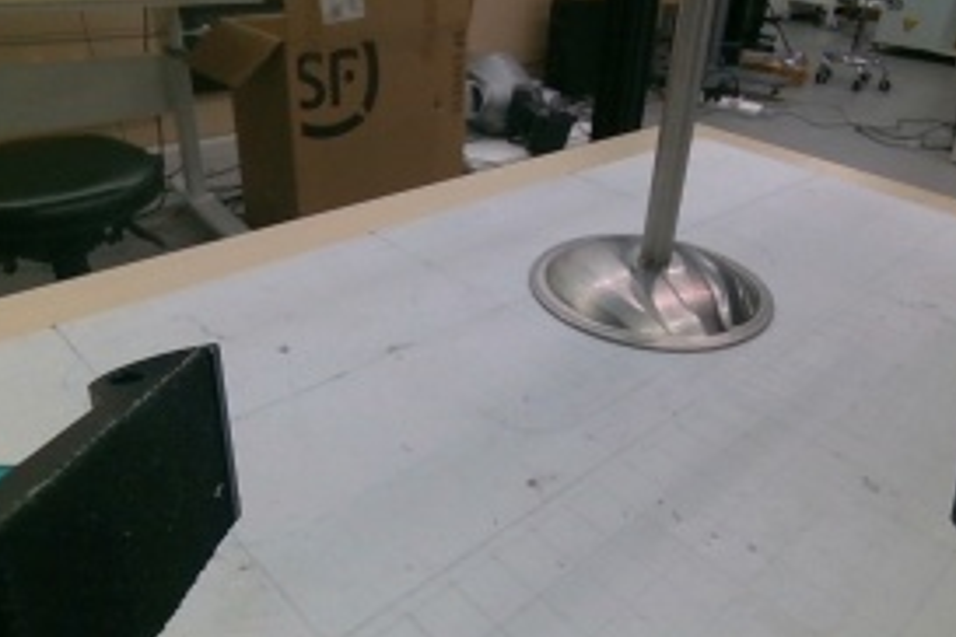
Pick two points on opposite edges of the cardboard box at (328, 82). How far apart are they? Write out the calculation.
Real size ≈ 57.6 cm
Edge pixels: (234, 106), (465, 49)
Size in pixels = √((465 - 234)² + (106 - 49)²) = 238 px
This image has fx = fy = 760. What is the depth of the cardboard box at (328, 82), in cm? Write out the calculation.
Distance from the camera = focal length × real size / size in pixels = 760 × 57.6 / 238 = 183.9 cm
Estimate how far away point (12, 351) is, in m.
0.38
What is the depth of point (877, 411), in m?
0.38
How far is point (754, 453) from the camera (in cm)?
34.8
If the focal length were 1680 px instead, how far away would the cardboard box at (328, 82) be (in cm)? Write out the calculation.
Distance from the camera = focal length × real size / size in pixels = 1680 × 57.6 / 238 = 406.6 cm
